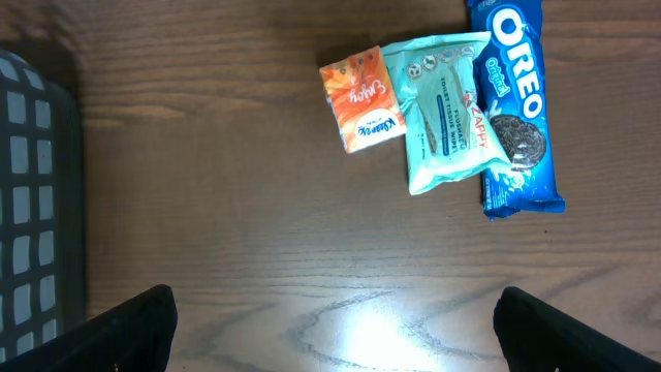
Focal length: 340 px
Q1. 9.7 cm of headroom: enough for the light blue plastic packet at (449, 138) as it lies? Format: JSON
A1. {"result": true}

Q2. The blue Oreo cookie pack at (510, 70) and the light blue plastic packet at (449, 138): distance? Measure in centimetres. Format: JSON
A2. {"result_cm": 7.0}

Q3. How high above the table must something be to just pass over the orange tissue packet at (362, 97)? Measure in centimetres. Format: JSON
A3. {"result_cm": 3.4}

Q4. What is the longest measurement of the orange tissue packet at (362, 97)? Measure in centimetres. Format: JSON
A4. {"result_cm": 7.3}

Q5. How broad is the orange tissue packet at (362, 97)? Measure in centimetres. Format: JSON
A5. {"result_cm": 5.0}

